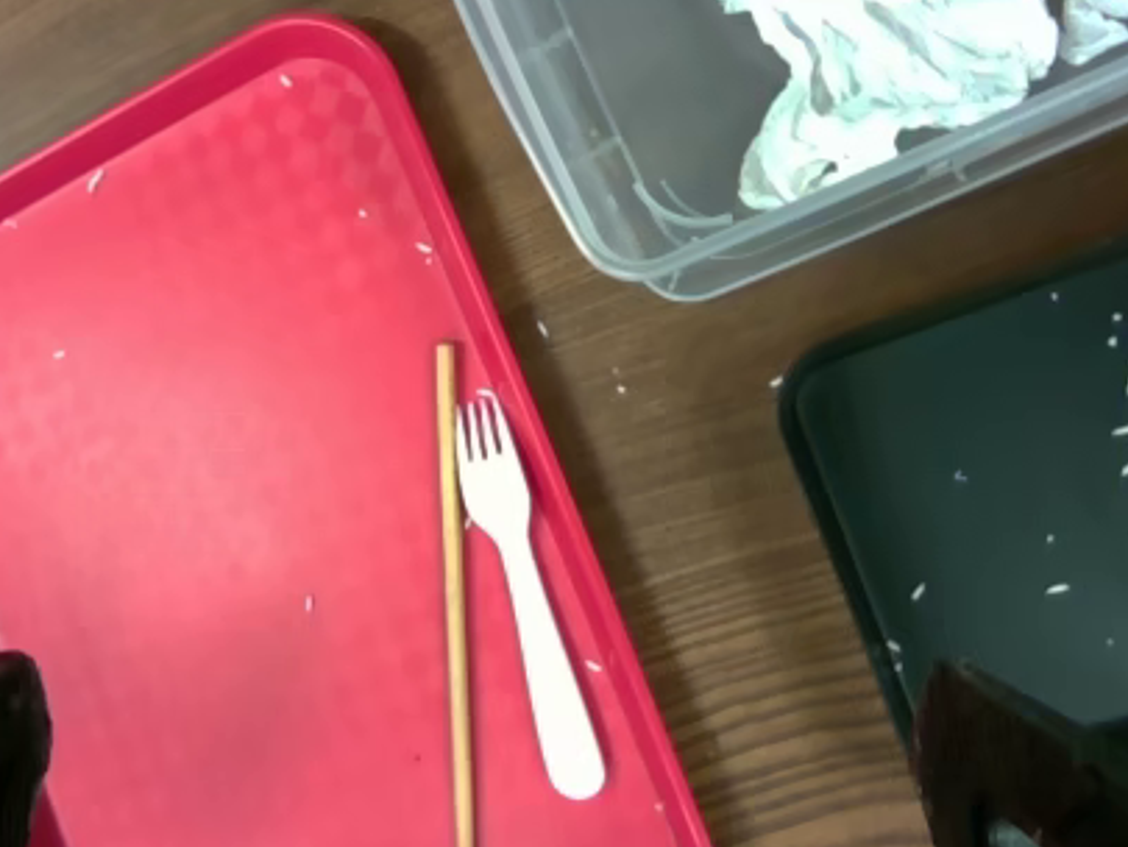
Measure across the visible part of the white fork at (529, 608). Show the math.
Physical size ≈ 15.9 cm
Endpoints: (470, 406), (585, 799)
Size in the image = √((585 − 470)² + (799 − 406)²) = 409 px
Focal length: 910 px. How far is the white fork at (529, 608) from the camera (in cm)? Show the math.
Depth = focal length × physical size ÷ size in the image = 910 × 15.9 ÷ 409 = 35.4 cm
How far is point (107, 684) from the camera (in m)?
0.408
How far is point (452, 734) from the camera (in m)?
0.366
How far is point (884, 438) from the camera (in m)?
0.327
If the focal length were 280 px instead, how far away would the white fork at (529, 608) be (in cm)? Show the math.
Depth = focal length × physical size ÷ size in the image = 280 × 15.9 ÷ 409 = 10.9 cm
